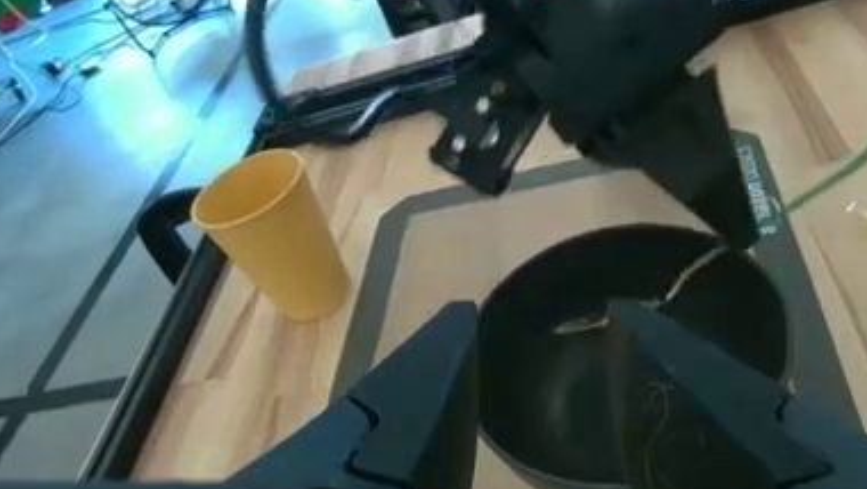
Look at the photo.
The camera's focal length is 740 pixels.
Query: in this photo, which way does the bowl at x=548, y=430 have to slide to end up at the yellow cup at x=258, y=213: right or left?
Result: left
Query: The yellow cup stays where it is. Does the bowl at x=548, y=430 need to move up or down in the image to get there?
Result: up
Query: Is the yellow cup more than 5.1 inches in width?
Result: no
